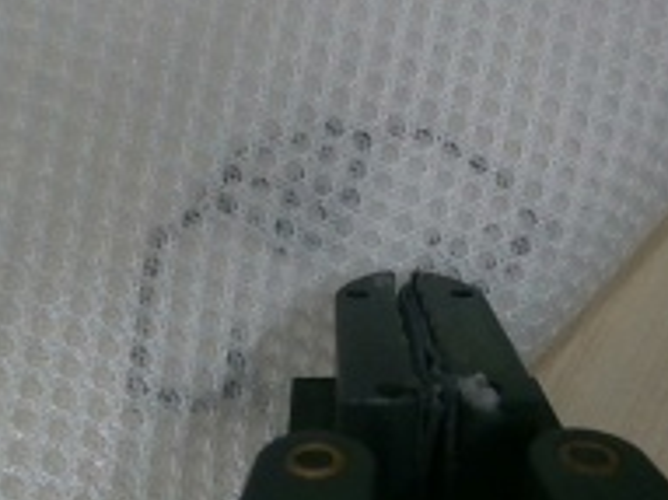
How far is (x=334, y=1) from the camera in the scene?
0.388 feet

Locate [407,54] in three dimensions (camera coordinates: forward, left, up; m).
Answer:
(0.118, -0.011, 0.030)

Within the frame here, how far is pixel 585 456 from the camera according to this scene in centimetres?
6.3

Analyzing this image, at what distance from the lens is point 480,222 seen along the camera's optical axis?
0.115m

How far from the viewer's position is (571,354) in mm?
114

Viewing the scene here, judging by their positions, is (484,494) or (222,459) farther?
(222,459)

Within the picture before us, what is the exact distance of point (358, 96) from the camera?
0.117 metres

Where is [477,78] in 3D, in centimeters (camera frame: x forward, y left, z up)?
(11.9, -2.2, 2.7)

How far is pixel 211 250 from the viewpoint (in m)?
0.113

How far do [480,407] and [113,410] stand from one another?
0.060m

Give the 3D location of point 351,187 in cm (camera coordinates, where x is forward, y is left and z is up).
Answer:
(11.4, -0.3, 0.9)

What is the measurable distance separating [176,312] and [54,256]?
0.020m

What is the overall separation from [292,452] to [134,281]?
0.054m

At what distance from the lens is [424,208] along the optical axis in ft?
0.362

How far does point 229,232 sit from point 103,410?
3.1 cm

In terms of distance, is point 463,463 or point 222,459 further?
point 222,459

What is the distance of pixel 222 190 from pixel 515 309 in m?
0.048

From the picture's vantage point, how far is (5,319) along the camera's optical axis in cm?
10.8

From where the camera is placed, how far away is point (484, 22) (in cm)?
12.0

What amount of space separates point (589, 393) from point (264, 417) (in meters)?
0.049
